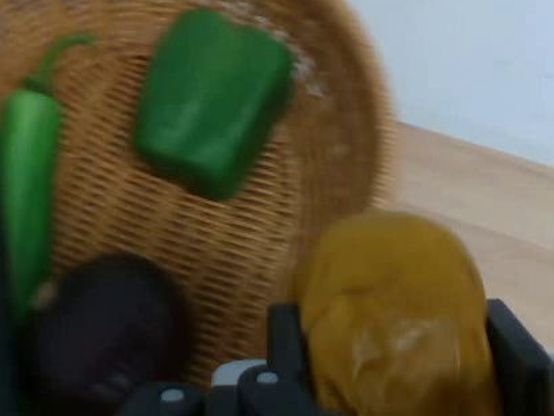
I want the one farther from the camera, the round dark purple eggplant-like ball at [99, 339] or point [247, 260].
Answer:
Point [247, 260].
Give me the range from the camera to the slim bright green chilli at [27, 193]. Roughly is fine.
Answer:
Approximately 41cm.
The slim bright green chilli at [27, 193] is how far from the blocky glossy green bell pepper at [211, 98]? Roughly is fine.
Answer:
Approximately 10cm.
